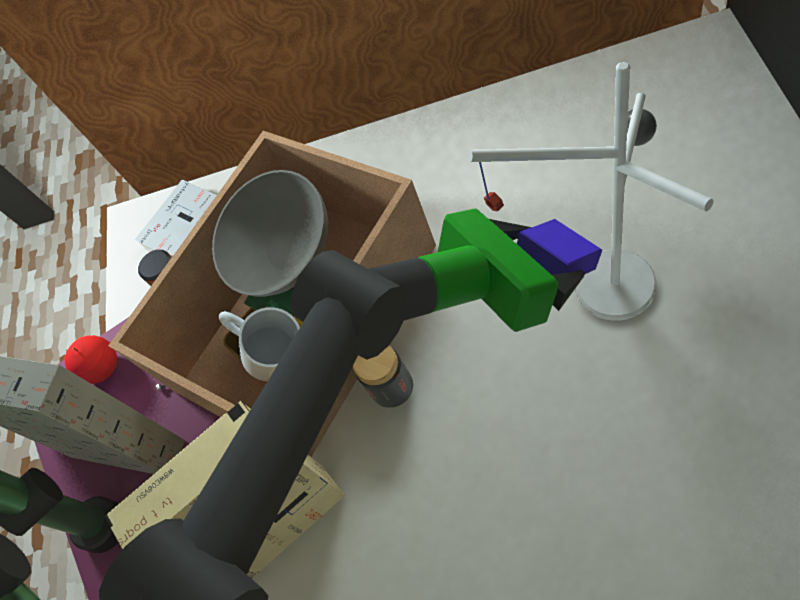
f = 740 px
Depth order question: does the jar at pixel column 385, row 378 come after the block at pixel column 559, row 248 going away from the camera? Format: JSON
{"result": true}
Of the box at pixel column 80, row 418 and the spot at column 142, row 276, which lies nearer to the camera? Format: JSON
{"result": "box at pixel column 80, row 418"}
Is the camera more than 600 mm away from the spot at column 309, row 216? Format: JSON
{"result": true}
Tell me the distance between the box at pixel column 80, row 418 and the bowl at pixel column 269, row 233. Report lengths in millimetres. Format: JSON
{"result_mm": 354}
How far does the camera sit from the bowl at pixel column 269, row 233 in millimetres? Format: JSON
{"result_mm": 1052}
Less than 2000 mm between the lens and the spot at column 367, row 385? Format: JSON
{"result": true}
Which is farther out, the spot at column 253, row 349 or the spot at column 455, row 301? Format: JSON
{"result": "spot at column 253, row 349"}
